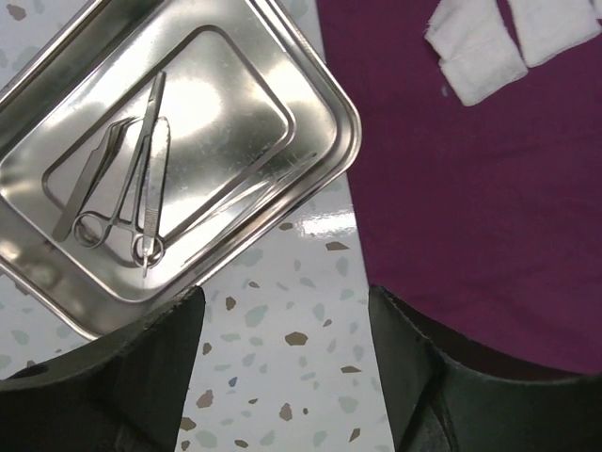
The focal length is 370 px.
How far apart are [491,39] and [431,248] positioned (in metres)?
0.153

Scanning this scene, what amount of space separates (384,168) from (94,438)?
0.238 meters

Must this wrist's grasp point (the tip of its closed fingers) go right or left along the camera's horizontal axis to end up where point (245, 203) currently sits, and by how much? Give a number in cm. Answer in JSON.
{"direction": "left", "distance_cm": 3.8}

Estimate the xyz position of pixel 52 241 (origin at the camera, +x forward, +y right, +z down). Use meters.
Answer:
(0.274, -0.192, 0.009)

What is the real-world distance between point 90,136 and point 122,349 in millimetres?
221

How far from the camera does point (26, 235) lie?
272 mm

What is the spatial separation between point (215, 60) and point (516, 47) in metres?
0.205

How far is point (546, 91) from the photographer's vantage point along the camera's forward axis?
25.8 centimetres

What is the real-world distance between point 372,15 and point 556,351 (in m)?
0.323

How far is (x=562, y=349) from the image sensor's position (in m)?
0.329

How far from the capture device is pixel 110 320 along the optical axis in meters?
0.281

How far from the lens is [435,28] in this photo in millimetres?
240

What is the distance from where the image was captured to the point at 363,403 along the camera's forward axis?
0.339 m

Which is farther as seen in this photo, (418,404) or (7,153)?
(7,153)

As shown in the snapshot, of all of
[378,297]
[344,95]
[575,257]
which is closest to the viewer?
[378,297]

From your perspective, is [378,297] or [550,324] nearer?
[378,297]

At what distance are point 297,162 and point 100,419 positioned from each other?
215 millimetres

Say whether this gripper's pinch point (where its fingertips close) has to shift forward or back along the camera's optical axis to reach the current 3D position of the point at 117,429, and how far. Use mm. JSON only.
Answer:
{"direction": "back", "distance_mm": 71}

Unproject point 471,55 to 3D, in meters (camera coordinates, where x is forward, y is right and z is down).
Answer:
(0.248, 0.112, -0.118)

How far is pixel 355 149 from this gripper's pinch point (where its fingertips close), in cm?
11.0

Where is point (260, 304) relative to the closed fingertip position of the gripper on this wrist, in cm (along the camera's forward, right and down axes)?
(15.3, -3.0, 3.7)

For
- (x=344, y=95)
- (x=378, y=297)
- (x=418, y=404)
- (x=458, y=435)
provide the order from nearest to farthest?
(x=458, y=435)
(x=418, y=404)
(x=378, y=297)
(x=344, y=95)

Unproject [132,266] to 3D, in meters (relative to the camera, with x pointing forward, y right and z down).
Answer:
(0.283, -0.136, 0.029)

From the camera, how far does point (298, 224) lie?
0.282 metres

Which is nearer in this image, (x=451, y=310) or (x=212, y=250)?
(x=212, y=250)

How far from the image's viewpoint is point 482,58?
0.249m

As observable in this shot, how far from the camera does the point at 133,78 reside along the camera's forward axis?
0.798ft
